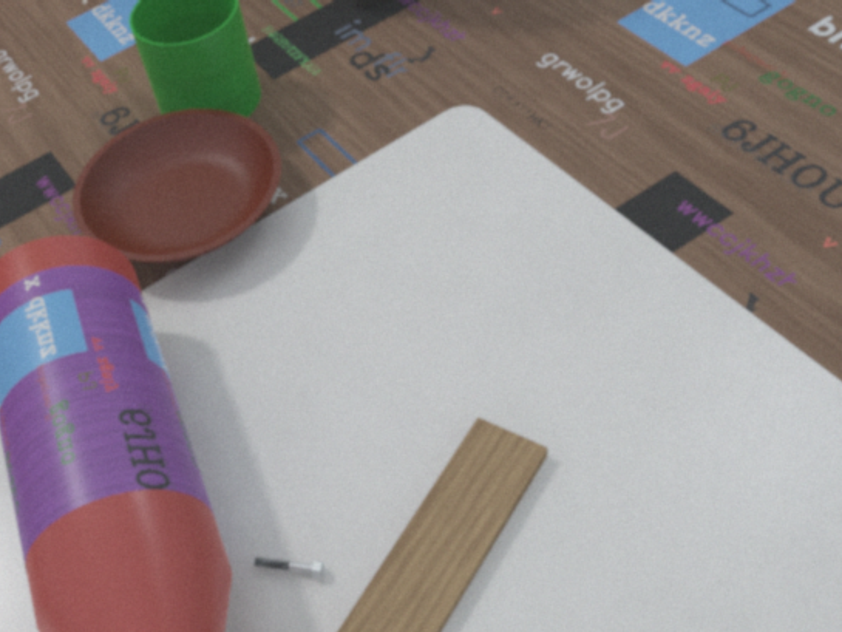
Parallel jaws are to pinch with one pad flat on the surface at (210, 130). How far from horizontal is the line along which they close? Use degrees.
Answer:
42
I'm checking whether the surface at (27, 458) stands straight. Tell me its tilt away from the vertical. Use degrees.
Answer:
54
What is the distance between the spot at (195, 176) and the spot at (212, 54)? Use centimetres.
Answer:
4.8
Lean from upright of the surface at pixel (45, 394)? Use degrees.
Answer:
78
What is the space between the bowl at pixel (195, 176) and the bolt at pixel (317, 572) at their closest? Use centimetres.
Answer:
12.0
